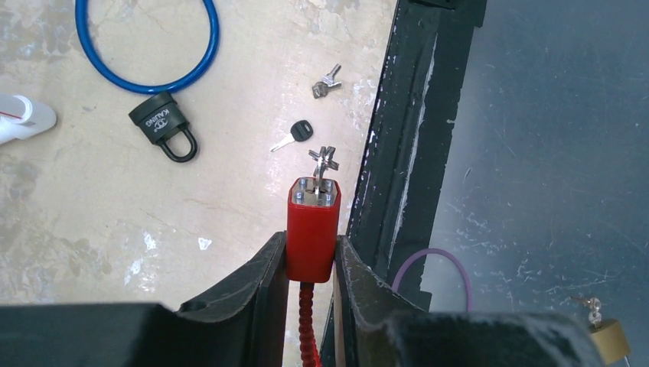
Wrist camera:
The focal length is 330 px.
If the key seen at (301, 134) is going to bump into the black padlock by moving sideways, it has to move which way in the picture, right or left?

left

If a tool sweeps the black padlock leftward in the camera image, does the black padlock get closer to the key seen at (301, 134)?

no

